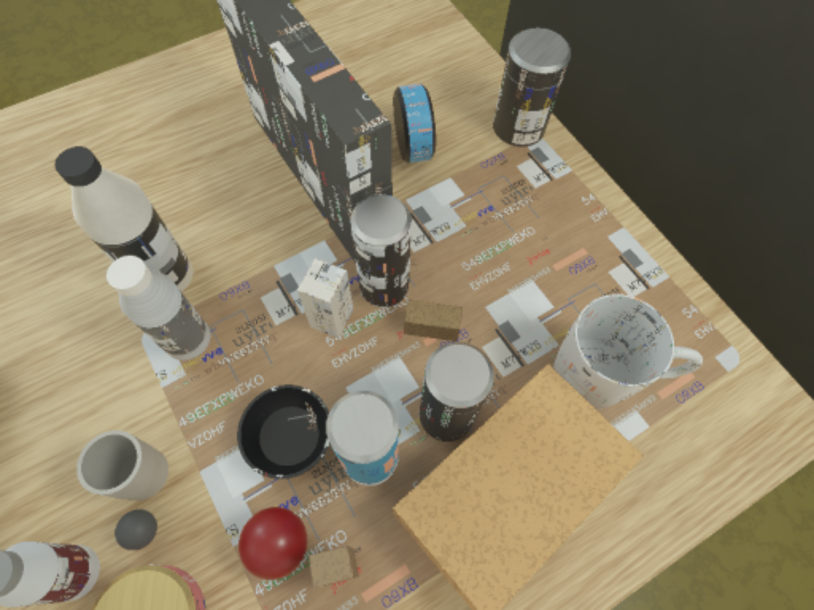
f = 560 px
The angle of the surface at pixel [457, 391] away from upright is 89 deg.
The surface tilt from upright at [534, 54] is 90 deg.
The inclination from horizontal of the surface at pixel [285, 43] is 0 deg.
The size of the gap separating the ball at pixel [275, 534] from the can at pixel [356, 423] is 54 millimeters.
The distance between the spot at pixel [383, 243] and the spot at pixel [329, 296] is 71 millimeters.
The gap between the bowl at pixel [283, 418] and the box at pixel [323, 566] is 68 millimeters.
